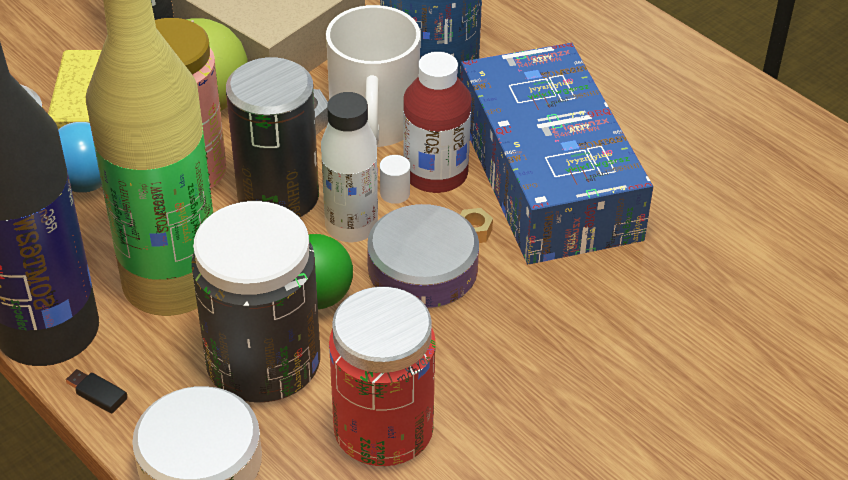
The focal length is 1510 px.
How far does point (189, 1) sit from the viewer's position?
132.0cm

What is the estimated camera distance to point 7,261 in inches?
40.27

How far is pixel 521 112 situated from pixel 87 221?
0.357 metres

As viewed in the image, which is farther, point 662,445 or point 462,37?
point 462,37

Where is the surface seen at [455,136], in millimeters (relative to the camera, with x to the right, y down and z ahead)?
(25, -82, 1195)

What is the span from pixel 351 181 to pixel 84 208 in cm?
23.0

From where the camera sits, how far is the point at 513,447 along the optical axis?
1056 mm

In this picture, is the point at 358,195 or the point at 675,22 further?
the point at 675,22

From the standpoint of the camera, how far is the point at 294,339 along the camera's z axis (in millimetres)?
1040

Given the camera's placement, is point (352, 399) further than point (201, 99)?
No

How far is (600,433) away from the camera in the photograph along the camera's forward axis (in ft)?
3.494

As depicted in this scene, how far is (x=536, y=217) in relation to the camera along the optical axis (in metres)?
1.141

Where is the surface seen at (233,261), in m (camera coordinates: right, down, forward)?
(-0.126, 0.014, 1.000)

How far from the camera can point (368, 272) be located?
116.3cm

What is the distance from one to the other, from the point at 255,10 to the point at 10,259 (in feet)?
1.258

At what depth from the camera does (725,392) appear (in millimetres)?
1092

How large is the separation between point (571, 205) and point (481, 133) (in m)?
0.129
